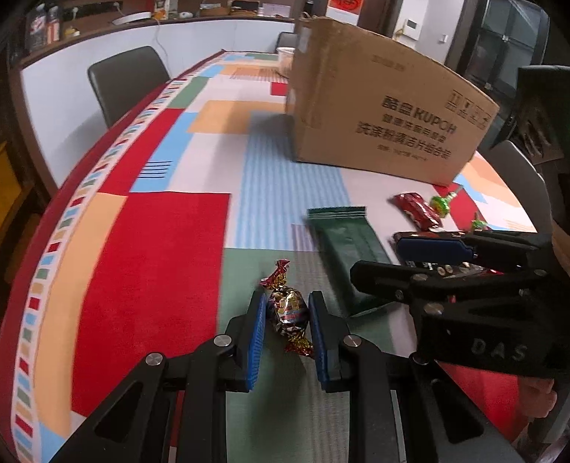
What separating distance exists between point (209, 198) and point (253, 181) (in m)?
0.043

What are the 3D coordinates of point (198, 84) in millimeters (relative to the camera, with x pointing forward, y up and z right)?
(379, 306, -179)

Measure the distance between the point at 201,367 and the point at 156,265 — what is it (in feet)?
0.314

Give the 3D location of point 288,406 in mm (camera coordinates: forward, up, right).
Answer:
(96, -93, 2)

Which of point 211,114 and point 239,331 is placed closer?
point 239,331

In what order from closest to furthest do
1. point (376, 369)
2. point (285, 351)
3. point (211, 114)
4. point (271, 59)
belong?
point (376, 369), point (285, 351), point (211, 114), point (271, 59)

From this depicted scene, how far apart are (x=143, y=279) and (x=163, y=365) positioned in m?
0.085

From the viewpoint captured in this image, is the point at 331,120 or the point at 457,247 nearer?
the point at 457,247

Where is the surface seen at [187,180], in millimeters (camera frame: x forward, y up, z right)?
(192, 47, -89)

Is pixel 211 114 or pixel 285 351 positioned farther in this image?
pixel 211 114

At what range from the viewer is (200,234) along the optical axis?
15.8 centimetres

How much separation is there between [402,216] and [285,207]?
0.384 feet

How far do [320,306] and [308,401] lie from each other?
56 millimetres

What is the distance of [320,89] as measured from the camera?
0.537 feet

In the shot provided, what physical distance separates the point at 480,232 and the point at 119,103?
0.835 metres

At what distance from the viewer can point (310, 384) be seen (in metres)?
0.105

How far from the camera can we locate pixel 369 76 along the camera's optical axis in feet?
0.497

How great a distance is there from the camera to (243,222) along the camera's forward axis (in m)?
0.171

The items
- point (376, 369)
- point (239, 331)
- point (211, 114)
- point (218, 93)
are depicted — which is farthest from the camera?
point (218, 93)

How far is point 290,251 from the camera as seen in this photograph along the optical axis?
0.161 m

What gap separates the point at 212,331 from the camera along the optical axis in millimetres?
117

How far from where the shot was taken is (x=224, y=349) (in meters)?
0.074

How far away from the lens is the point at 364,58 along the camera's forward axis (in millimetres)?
138
